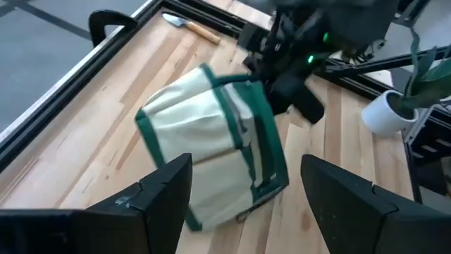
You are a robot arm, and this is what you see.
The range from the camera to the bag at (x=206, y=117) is 0.24 m.
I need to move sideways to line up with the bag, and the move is 0.03 m left.
